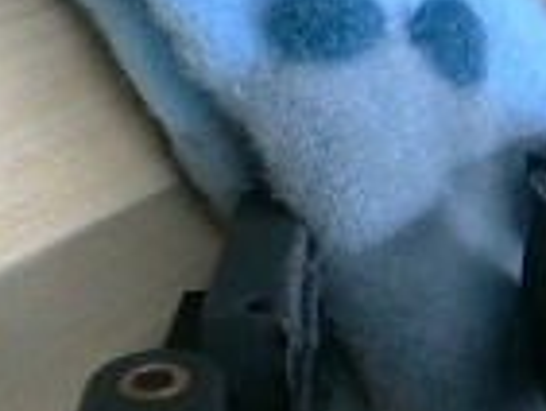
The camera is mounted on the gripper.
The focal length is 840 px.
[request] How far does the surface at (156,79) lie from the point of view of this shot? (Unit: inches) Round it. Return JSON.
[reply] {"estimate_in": 4}
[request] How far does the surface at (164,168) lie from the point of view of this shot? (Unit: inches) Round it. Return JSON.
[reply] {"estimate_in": 4}
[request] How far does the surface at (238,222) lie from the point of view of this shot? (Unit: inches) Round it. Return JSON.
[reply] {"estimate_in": 3}
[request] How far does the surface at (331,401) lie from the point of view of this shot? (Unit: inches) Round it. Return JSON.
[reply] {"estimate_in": 4}
